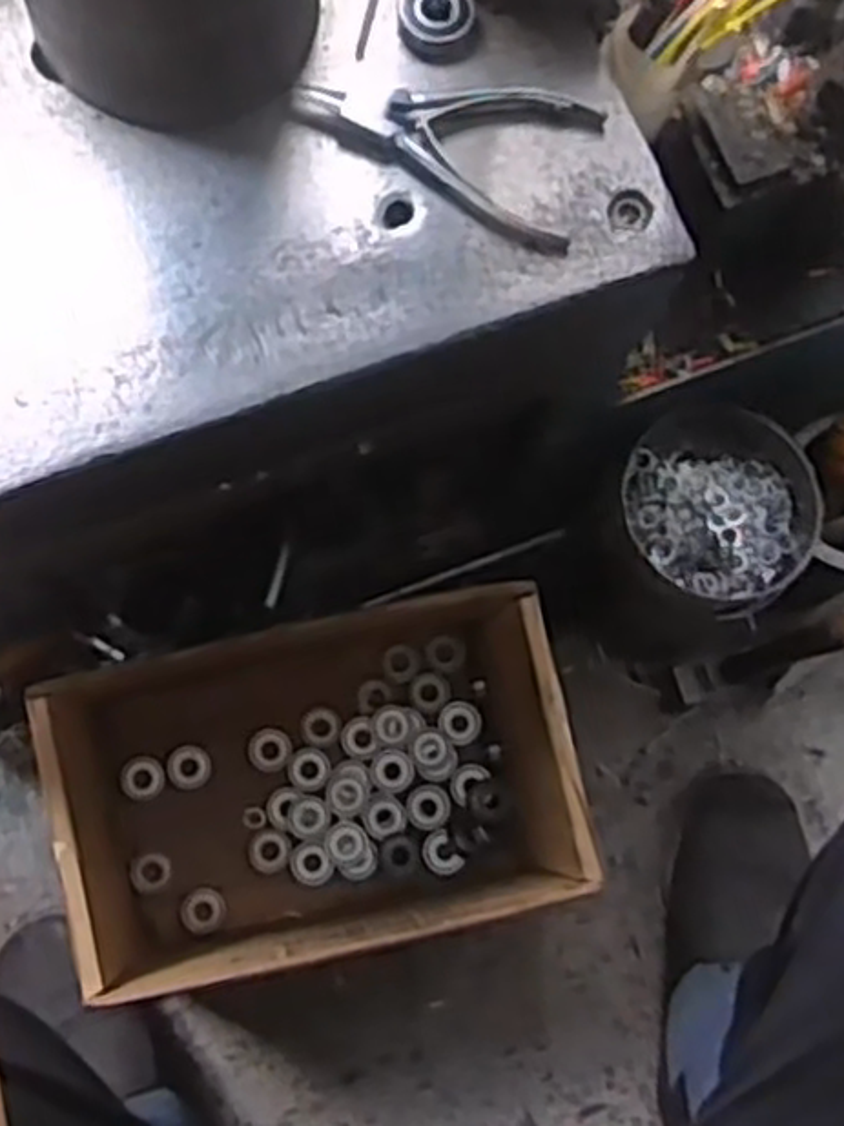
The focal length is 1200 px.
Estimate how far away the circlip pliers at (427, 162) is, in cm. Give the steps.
Edge pixels: (294, 90), (566, 252)
True size across the line of sight ≈ 14.1 cm
Size in pixels = √((566 - 294)² + (252 - 90)²) = 317 px
Distance = focal length × true size / size in pixels = 1200 × 14.1 / 317 = 53.4 cm
